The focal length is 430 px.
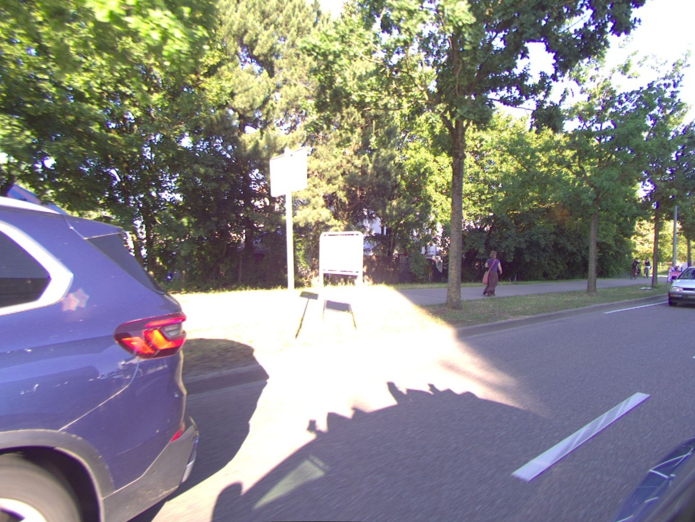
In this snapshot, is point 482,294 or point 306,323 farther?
point 482,294

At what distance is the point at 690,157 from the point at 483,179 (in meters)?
9.78

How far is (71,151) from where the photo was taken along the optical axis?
11899mm

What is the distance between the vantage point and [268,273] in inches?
844

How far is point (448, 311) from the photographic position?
34.3ft

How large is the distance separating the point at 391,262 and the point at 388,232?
2.03 meters

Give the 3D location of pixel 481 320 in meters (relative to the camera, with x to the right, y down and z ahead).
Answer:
(2.78, 1.19, 9.25)

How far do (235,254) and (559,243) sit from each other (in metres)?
21.3

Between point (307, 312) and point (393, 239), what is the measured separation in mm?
19486

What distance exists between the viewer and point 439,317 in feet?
29.7

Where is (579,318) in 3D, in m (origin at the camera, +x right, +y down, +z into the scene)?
(5.72, 1.36, 11.16)

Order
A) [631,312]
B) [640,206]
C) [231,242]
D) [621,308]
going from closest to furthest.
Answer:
[631,312]
[621,308]
[231,242]
[640,206]

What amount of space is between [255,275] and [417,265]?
892 centimetres

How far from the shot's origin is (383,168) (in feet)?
66.6

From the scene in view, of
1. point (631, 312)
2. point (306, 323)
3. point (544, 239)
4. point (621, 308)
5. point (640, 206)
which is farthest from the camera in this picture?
point (544, 239)

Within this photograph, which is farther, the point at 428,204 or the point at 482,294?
the point at 428,204

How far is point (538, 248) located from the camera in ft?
88.6

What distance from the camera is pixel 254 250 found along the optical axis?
25.4m

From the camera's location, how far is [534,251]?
27.1 metres

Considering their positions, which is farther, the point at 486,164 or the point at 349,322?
the point at 486,164

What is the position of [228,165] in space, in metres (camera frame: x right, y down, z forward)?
(-4.60, -3.55, 16.25)

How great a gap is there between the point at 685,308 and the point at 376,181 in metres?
12.0

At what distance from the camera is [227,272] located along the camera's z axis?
19.6 meters
